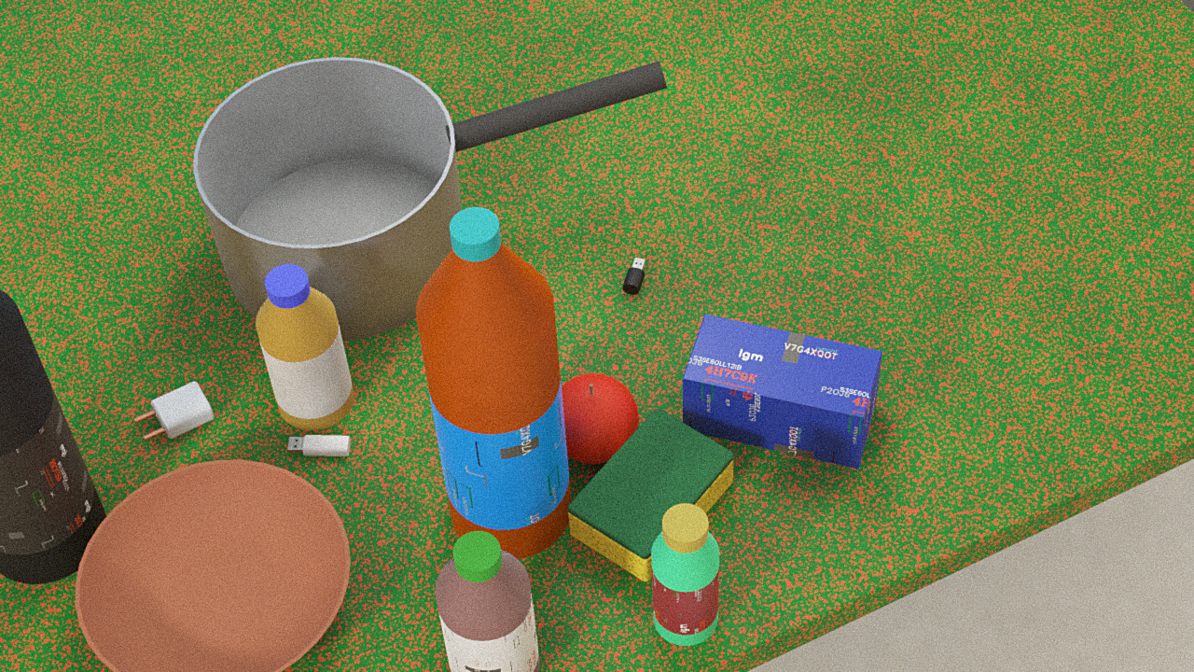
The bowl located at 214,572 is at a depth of 141cm.
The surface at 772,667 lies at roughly 240cm from the camera.
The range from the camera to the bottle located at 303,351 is 141cm.
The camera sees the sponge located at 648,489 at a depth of 140cm.
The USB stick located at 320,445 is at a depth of 147cm.
